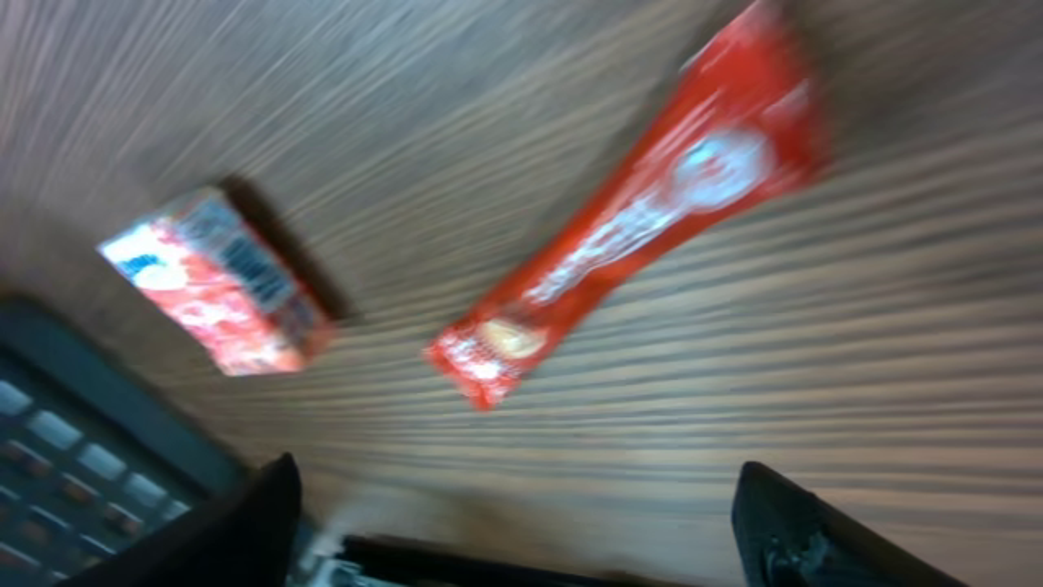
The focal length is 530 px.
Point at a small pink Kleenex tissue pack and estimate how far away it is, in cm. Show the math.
Location: (220, 278)
Opposite edges: (151, 212), (303, 364)
Apparent span = √((303 - 151)² + (364 - 212)²) = 215 px
Real span ≈ 7.3 cm
Depth = focal length · real span / apparent span = 530 · 7.3 / 215 = 18.0 cm
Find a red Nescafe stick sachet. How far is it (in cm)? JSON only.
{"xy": [644, 203], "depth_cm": 11.3}
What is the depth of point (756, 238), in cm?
12.5
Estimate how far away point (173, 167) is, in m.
0.19
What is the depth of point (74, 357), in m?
0.36
